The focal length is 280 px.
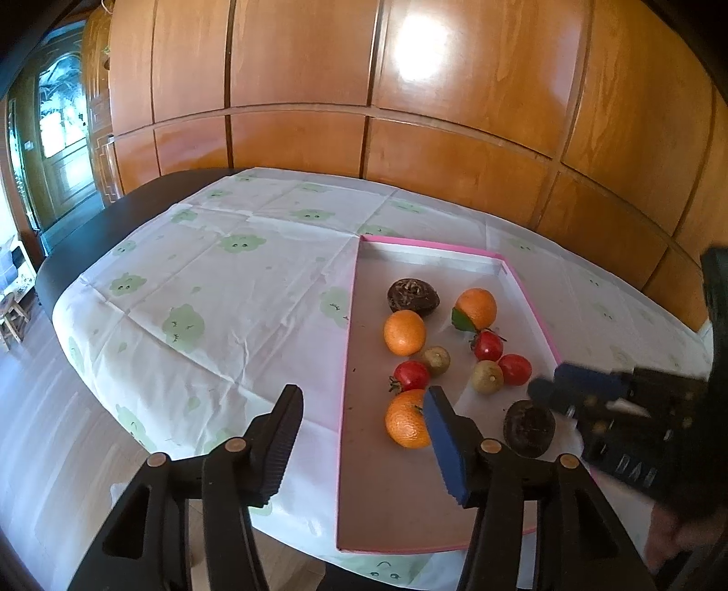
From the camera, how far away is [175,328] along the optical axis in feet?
0.756

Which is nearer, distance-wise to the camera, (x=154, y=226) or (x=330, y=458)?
(x=330, y=458)

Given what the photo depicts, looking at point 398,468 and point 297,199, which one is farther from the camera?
point 297,199

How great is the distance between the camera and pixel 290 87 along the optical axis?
1.464 feet

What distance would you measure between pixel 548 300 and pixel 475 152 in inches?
12.74

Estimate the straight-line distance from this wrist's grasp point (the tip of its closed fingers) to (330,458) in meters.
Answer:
0.076

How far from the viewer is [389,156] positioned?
51.1cm

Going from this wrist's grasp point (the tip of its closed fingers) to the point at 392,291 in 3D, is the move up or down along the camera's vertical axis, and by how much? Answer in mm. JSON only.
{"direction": "up", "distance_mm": 59}

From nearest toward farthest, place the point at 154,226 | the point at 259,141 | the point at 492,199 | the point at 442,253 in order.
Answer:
the point at 442,253 → the point at 154,226 → the point at 492,199 → the point at 259,141

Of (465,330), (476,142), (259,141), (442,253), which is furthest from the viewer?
(259,141)

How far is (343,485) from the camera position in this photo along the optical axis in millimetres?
155

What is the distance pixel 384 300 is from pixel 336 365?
0.295ft

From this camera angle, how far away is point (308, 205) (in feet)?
1.405

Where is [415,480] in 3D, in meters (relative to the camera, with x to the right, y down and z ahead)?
(0.035, 0.109, 0.160)

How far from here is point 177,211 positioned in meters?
0.415

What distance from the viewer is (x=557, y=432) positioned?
0.596 ft

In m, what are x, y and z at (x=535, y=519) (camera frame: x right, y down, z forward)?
(0.126, 0.148, 0.133)

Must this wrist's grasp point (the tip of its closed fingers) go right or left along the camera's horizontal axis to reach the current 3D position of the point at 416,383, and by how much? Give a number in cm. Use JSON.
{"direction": "right", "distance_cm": 3.8}

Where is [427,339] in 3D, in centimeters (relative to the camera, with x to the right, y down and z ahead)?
(5.8, 2.1, 24.8)

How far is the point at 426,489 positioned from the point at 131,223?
0.628 m

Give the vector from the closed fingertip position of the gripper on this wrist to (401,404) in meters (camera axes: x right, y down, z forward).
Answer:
(0.025, 0.020, 0.035)

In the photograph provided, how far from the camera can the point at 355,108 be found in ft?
1.514

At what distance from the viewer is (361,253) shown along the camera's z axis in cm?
32.3

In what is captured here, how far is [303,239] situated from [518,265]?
0.315 m

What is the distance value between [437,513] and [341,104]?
2.172 ft

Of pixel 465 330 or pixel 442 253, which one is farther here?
pixel 442 253

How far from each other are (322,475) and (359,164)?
579 mm
